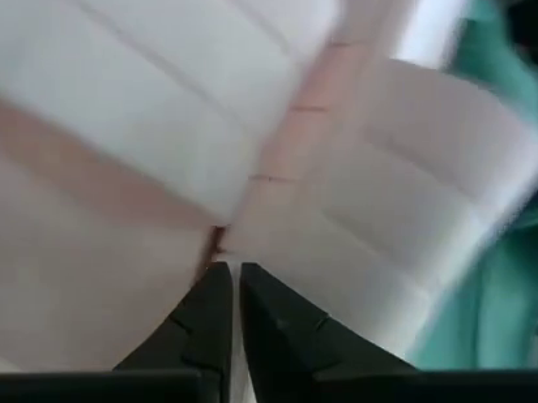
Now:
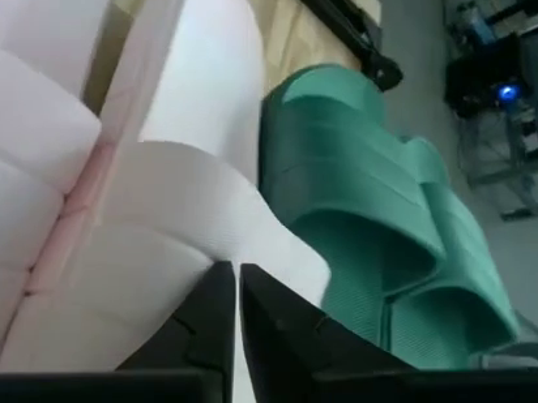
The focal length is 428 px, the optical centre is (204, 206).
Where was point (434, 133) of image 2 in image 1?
hidden
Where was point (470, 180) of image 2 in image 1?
hidden
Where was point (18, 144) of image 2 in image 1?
[271, 10]
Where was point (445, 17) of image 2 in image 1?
out of view
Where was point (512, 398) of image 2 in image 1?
on the gripper
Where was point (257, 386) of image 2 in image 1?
on the gripper
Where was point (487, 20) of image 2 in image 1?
out of view
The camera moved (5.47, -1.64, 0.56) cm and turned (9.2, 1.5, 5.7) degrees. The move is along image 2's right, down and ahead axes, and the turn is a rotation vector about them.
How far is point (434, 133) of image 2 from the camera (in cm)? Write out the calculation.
Same point in image 1: hidden, so can't triangulate
Depth by eye ≈ 289.4 cm
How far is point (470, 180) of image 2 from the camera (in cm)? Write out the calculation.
Same point in image 1: hidden, so can't triangulate
Depth by eye ≈ 302.6 cm
